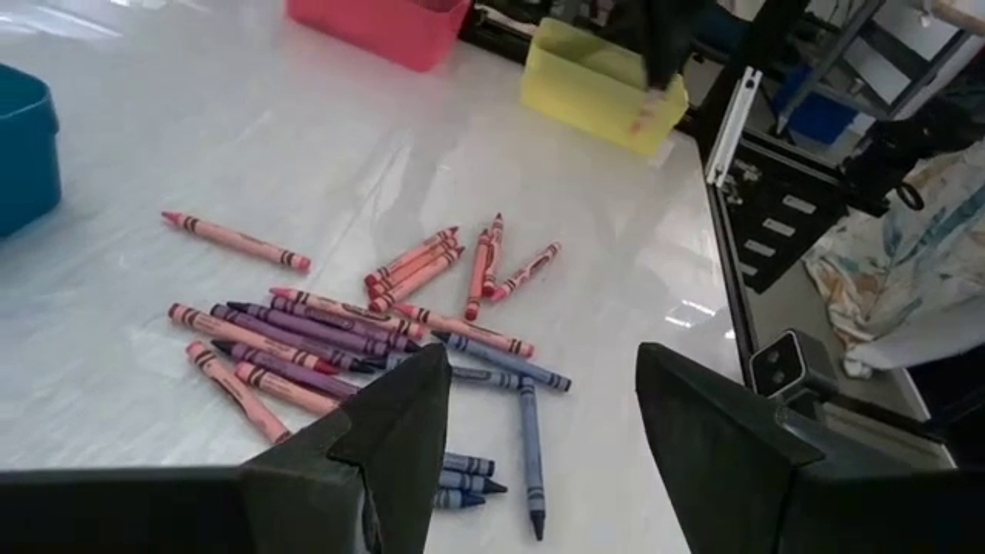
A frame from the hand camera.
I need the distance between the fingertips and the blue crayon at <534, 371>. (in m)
0.199

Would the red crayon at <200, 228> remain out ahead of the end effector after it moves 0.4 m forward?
no

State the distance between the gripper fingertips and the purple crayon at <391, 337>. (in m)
0.193

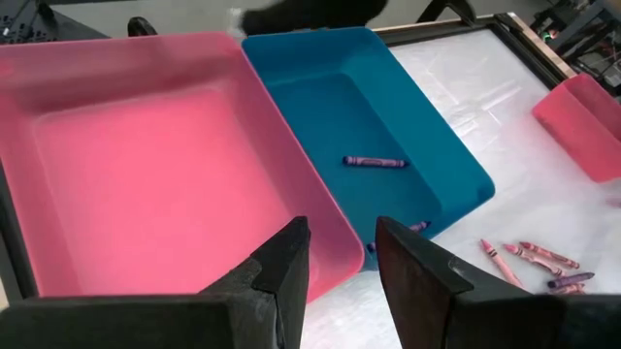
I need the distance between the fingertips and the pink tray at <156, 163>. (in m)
0.225

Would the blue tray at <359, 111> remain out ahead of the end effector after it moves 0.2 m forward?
yes

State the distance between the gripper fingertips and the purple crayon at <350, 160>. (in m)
0.258

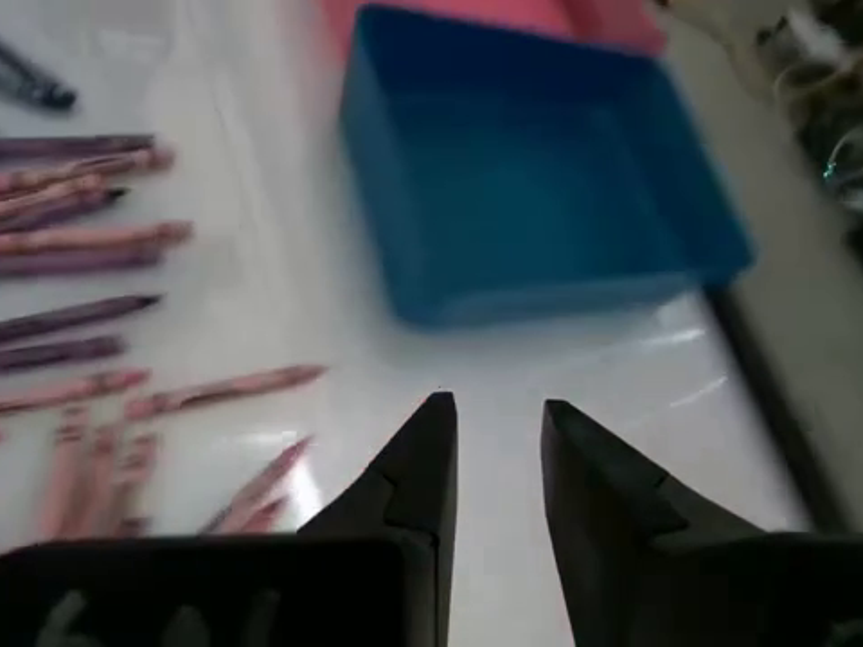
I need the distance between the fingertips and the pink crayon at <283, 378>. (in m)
0.206

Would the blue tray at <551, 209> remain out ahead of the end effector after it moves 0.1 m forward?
yes

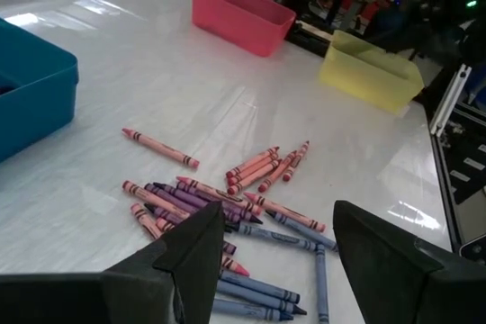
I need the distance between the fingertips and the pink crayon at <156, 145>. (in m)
0.241

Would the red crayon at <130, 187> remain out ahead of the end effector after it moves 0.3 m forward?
no

